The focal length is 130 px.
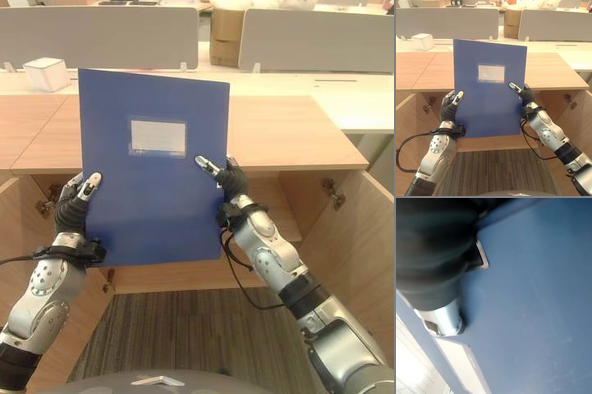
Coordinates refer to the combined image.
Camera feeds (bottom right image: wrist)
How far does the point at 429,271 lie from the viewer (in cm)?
6.6

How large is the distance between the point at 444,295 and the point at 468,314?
0.059 meters

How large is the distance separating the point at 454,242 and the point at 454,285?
0.090ft

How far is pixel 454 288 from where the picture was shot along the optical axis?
87mm

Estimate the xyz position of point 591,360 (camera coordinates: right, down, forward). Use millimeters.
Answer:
(76, 51, 107)

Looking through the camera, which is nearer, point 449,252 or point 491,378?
point 449,252

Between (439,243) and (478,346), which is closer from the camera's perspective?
(439,243)

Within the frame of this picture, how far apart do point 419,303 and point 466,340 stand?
0.338ft

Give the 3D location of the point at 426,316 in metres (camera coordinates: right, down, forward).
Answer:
(-0.051, 0.015, 0.092)

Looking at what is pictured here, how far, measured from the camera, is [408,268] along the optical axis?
0.062 metres

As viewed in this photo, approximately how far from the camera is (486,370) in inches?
7.14

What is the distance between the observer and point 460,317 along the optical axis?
0.453ft

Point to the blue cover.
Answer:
[551, 300]

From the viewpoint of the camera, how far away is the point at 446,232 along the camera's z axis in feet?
0.211

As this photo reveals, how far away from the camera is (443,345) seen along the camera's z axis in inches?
8.02

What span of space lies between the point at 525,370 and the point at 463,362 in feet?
0.334

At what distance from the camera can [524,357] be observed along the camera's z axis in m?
0.135
